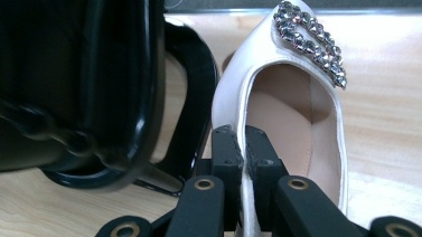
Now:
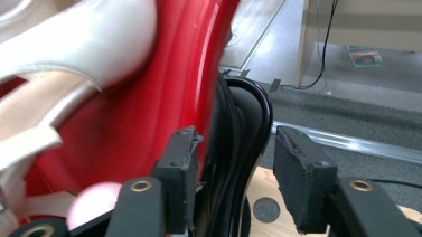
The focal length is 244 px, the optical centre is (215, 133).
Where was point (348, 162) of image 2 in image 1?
hidden
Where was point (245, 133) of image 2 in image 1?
out of view
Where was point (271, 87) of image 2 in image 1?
out of view
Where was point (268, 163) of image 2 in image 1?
hidden
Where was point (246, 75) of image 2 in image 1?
out of view
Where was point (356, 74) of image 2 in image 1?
out of view
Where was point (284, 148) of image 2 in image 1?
on the gripper
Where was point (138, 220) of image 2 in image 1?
on the gripper
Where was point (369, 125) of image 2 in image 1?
out of view
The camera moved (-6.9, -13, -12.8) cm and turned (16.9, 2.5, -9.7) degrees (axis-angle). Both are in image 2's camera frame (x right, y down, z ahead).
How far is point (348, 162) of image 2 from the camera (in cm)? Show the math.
In image 1: hidden, so can't triangulate
Depth by eye ≈ 120.4 cm
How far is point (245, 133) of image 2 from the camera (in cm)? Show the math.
In image 1: out of view, so can't triangulate
Depth by eye ≈ 31.8 cm
